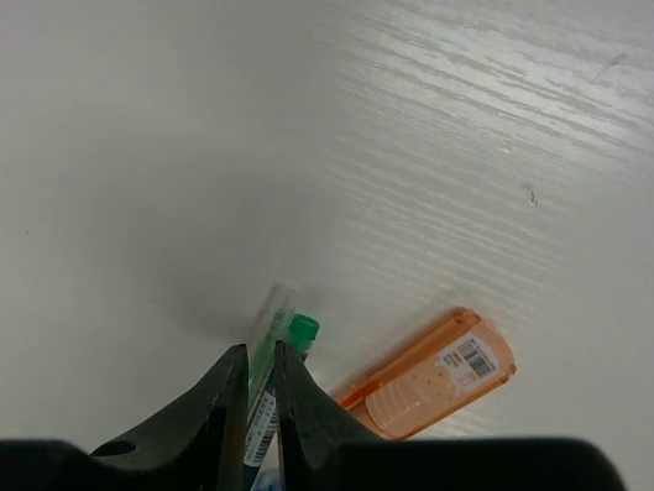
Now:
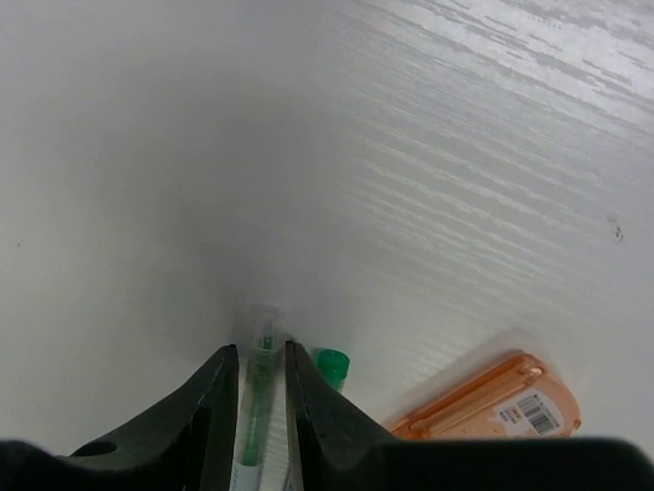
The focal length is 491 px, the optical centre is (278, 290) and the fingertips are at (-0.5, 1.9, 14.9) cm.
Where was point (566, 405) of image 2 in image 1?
[501, 349]
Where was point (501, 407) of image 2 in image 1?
[444, 352]
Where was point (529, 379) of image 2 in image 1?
[467, 326]
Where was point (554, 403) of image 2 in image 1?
[489, 347]
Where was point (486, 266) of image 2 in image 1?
[426, 233]
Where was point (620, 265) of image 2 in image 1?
[537, 226]
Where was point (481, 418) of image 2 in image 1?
[428, 363]
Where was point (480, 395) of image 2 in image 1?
[426, 345]
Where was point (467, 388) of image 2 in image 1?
[417, 343]
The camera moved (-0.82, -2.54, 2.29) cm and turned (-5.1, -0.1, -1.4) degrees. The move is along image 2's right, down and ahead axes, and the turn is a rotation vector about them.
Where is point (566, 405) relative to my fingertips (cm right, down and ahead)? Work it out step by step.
Same point in image 1: (501, 349)
Lens distortion: small
Corrected for the turn = (501, 349) rotated by (5.1, 0.1, 1.4) degrees = (499, 310)
Disparity in y = 310 - 405 = -95 px
Pixels from centre = 310 - 290 = 20 px
Depth = (focal length * move down - pixels from centre * move ahead) / disparity = (491 * (-2.54) - 20 * 2.29) / (-95) = (-1247.14 - 45.8) / (-95) = -1292.94 / (-95) = 13.6 cm
Right of the camera: about 8.1 cm
Down from the camera: about 3.2 cm
Offset = (right, down, depth) - fingertips = (8.1, 3.2, 13.6) - (-0.5, 1.9, 14.9) = (8.6, 1.3, -1.3) cm
Would closing now pinch that exact spot? no
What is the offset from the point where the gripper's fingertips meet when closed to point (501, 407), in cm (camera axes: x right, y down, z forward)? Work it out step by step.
Same point in image 1: (444, 352)
Lens distortion: small
Corrected for the turn = (444, 352) rotated by (5.1, 0.1, 1.4) degrees = (443, 312)
Disparity in y = 312 - 407 = -95 px
Pixels from centre = 312 - 290 = 22 px
Depth = (focal length * move down - pixels from centre * move ahead) / disparity = (491 * (-2.54) - 22 * 2.29) / (-95) = (-1247.14 - 50.38) / (-95) = -1297.52 / (-95) = 13.7 cm
Right of the camera = (x - centre x) * depth / focal length = (501 - 278) * 13.7 / 491 = 6.2 cm
Down from the camera = (y - centre y) * depth / focal length = (407 - 290) * 13.7 / 491 = 3.3 cm
Offset = (right, down, depth) - fingertips = (6.2, 3.3, 13.7) - (-0.5, 1.9, 14.9) = (6.7, 1.4, -1.2) cm
Would closing now pinch that exact spot? no
